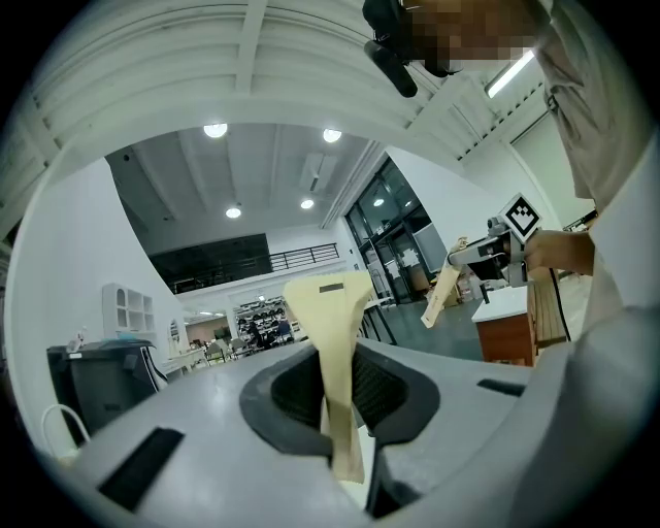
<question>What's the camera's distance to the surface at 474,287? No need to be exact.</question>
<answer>235 centimeters</answer>
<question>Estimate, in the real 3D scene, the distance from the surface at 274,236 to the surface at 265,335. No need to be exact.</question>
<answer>428 centimeters</answer>
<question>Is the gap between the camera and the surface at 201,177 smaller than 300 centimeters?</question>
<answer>no</answer>
